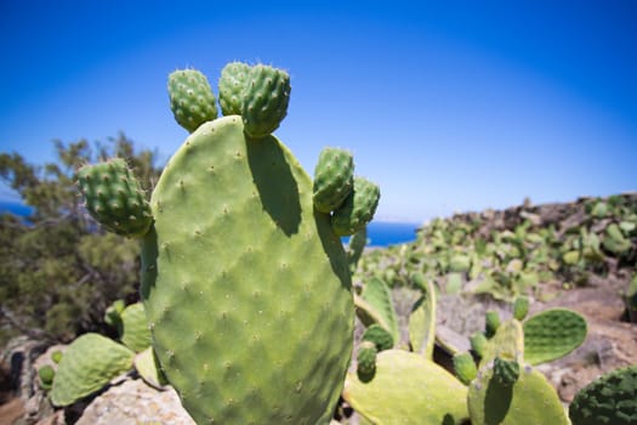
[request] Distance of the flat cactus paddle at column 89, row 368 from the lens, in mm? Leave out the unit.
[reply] 1403
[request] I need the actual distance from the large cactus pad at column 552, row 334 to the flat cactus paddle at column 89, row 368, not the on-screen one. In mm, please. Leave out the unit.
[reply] 1595
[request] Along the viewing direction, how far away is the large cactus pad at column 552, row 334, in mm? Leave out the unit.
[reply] 1456
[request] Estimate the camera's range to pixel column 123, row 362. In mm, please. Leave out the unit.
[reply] 1432
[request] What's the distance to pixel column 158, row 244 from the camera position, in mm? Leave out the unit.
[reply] 782
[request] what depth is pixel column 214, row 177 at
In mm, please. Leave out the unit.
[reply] 797
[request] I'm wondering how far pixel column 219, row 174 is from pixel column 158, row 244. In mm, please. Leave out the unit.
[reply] 174
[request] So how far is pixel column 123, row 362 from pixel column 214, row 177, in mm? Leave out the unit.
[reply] 982
